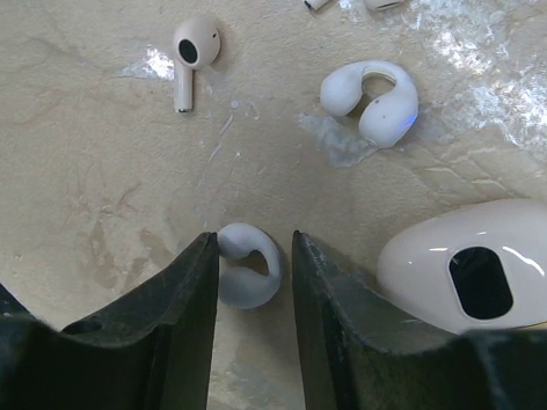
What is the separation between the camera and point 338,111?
0.133m

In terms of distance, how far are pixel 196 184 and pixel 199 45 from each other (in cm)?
4.8

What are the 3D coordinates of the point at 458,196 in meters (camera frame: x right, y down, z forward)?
(0.055, -0.003, 0.137)

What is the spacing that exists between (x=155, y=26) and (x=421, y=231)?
0.358 ft

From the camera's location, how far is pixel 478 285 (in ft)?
0.387

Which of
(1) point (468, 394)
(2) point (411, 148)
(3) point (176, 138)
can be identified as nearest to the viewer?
(1) point (468, 394)

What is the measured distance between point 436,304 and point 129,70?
0.411 ft

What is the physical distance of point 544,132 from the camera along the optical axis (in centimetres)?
12.7

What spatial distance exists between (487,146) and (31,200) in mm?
168

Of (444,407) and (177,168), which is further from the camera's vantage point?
(177,168)

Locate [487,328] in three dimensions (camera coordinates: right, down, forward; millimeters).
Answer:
(16, 9, 35)

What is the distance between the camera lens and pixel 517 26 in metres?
0.124

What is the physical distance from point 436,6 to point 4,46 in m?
0.158

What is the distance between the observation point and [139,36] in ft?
0.508

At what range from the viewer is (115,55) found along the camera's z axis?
0.159m

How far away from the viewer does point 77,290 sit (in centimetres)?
18.4

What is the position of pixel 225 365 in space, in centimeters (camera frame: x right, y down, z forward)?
(-1.8, 6.0, 17.1)

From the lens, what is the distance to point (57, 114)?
17.1 centimetres

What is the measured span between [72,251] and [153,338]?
131 mm

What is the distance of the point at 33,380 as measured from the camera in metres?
0.034

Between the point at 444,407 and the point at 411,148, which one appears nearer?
the point at 444,407

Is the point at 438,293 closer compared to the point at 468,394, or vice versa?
the point at 468,394

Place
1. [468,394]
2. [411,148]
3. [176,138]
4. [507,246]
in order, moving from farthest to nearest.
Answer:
[176,138] > [411,148] > [507,246] > [468,394]
